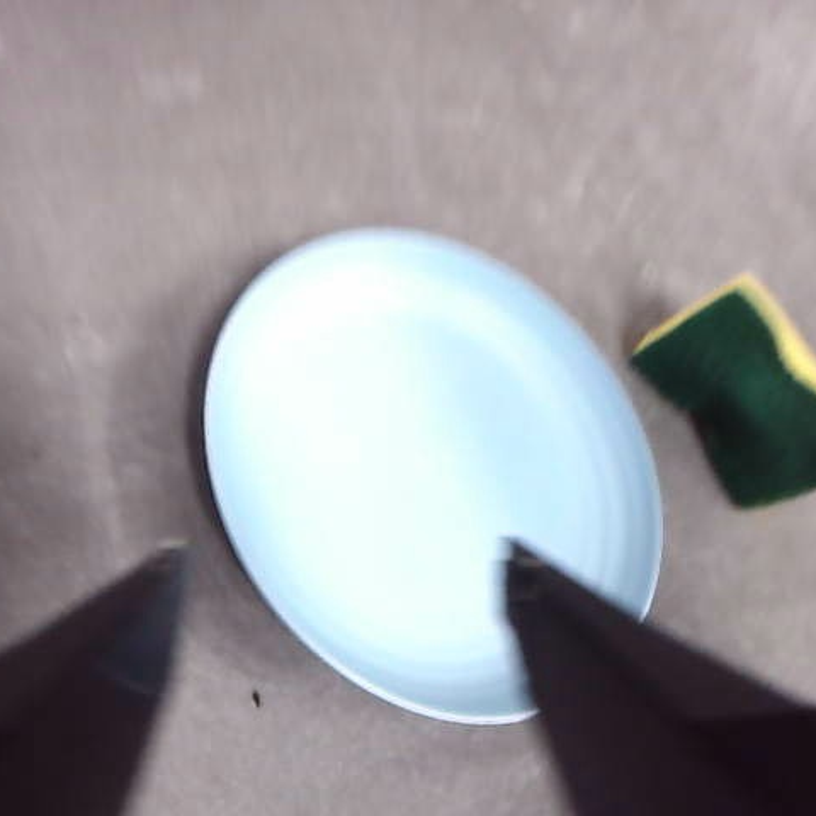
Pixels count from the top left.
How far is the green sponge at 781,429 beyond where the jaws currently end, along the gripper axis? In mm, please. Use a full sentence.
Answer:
The remaining forward travel before the fingers are even with the green sponge at 781,429 is 218 millimeters.
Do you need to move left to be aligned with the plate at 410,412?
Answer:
No.
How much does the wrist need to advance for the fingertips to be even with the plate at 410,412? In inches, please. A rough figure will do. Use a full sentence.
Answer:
The axial distance from the jaws to the plate at 410,412 is 7 inches.
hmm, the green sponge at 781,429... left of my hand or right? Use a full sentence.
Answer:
To center on the green sponge at 781,429, the arm must translate right.
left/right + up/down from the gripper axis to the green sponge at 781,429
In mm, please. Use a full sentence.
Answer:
To center the green sponge at 781,429 on the tool axis, the gripper moves 201 millimeters to the right and 62 millimeters down.
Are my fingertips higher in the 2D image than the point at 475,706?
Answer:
Yes.
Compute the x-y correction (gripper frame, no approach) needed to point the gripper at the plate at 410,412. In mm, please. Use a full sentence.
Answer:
Aligning the claw with the plate at 410,412 in the end effector's frame takes 27 millimeters to the right and 43 millimeters down.
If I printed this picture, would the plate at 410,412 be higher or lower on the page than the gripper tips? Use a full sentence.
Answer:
In the picture, the plate at 410,412 appears higher than the gripper tips.
